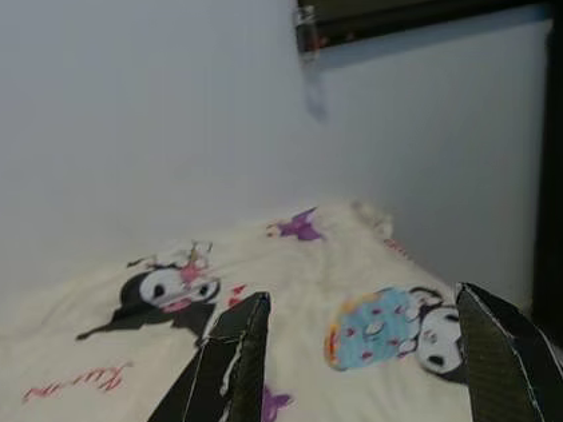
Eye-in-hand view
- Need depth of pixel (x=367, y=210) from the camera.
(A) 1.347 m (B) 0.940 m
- B
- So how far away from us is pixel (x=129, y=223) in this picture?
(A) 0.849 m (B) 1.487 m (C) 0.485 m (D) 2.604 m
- A
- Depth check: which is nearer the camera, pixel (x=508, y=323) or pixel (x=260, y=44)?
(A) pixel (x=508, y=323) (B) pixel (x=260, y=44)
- A
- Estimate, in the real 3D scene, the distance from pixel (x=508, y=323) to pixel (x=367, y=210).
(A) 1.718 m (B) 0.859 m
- B
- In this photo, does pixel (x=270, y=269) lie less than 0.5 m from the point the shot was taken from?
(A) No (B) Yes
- A
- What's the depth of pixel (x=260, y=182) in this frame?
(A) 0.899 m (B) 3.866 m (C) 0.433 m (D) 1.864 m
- A
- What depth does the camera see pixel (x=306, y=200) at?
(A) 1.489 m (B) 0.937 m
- B
